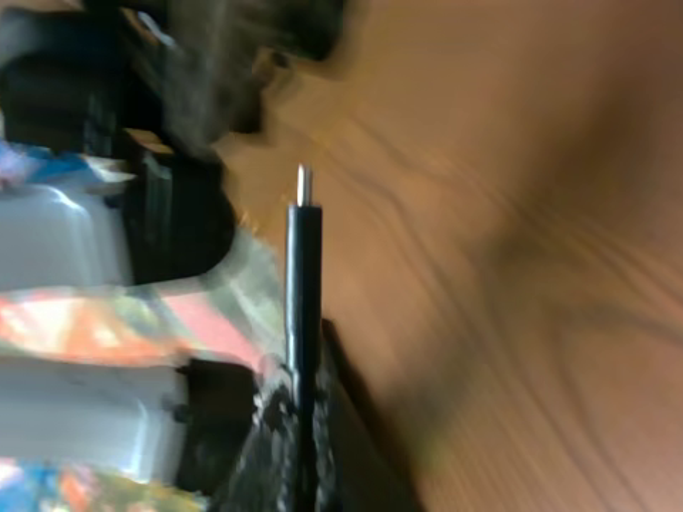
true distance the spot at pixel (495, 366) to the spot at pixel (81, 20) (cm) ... 30.5
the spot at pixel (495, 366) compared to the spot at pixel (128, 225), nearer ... spot at pixel (128, 225)
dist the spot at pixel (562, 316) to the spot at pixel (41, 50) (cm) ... 30.8
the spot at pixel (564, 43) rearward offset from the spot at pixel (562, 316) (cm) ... 10.0
